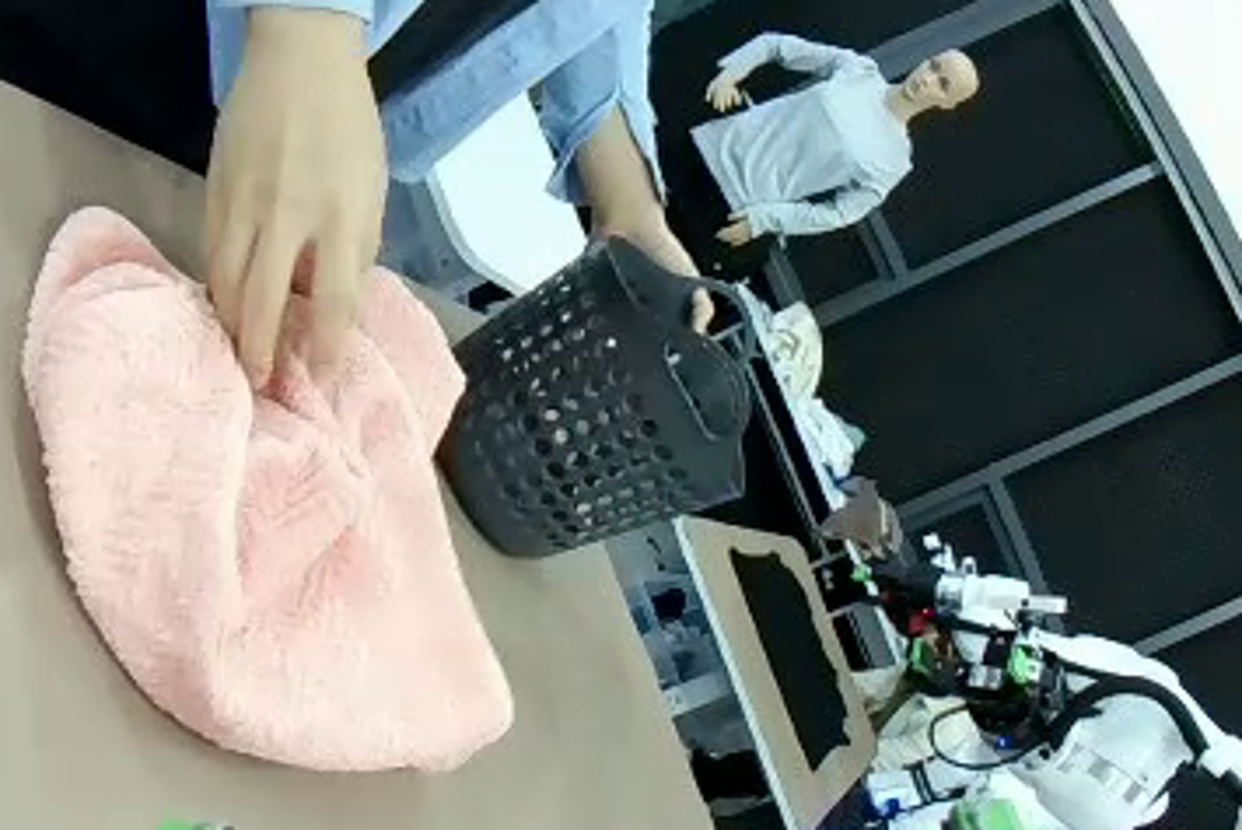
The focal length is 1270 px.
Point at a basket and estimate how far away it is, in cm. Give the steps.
Location: (603, 415)
Edges: (554, 279), (631, 526)
Span in the image = sqrt((631 - 554)^2 + (526 - 279)^2) = 259 px
Physical span ≈ 20.3 cm
Distance = focal length * physical span / span in the image = 1270 * 20.3 / 259 = 99.5 cm
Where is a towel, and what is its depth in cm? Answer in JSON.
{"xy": [204, 558], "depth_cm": 57.1}
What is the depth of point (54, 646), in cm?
52.1
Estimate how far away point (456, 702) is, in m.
0.741
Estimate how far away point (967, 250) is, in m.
5.103
